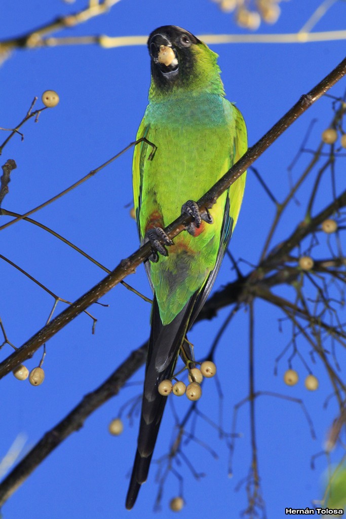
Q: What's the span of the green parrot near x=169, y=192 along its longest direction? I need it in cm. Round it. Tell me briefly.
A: around 30 cm
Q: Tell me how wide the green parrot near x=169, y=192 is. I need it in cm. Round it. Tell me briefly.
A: Somewhere near 6 cm.
